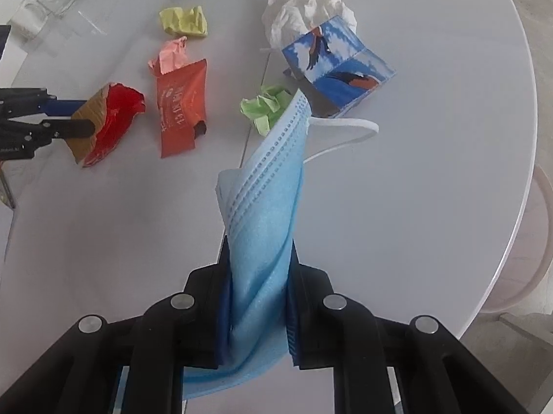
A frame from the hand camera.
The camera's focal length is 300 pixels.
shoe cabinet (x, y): Not in this picture.
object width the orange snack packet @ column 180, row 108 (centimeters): 4.0
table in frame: True.
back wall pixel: No back wall in this image.
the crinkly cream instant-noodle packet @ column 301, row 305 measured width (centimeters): Not in frame.
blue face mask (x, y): column 263, row 220
